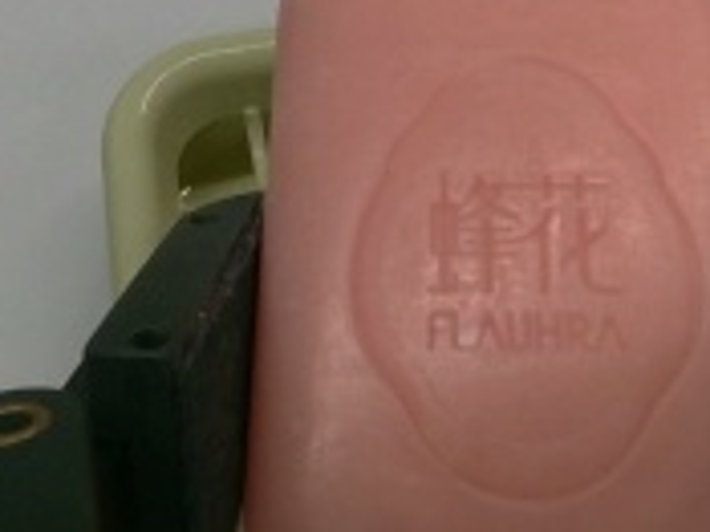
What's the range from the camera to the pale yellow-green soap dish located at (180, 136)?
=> 6.1 inches.
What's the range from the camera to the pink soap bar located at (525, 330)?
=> 3.0 inches.
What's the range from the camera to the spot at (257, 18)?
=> 7.5 inches.
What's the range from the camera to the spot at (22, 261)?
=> 6.7 inches.
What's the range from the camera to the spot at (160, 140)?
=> 5.9 inches.
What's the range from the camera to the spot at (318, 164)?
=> 3.3 inches.
